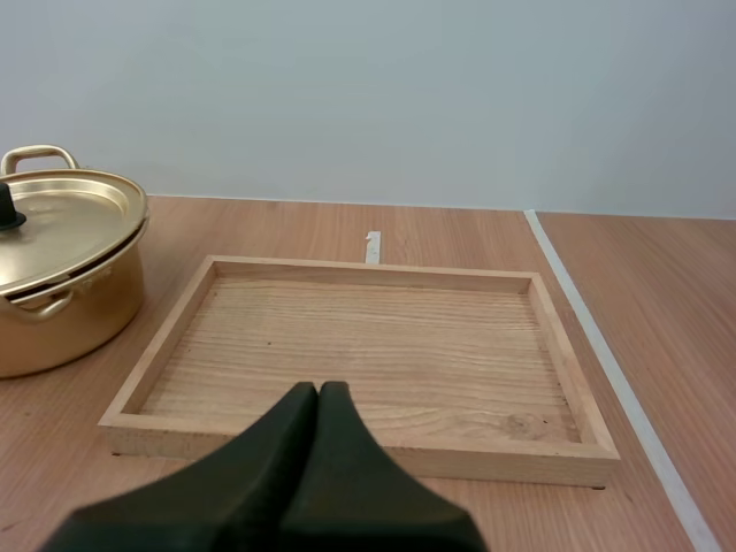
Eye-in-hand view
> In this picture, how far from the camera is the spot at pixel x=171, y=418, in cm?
24.6 centimeters
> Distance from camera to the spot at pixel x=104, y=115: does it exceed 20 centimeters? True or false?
true
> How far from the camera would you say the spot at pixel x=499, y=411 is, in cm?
25.5 centimeters
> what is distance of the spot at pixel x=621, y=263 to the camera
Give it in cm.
39.9 centimeters
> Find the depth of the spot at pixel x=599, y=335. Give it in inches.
12.7 inches
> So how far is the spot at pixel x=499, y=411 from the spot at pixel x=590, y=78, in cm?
31.8 centimeters
